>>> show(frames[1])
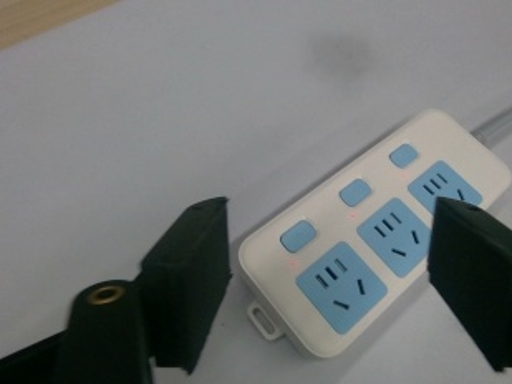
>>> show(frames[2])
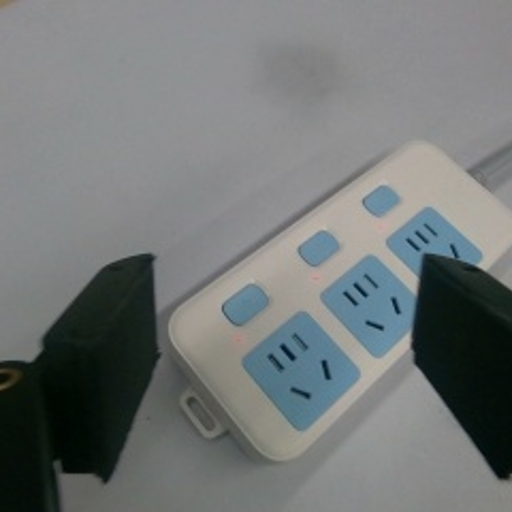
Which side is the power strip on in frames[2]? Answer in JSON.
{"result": "right"}
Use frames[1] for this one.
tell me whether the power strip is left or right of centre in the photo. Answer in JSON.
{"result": "right"}
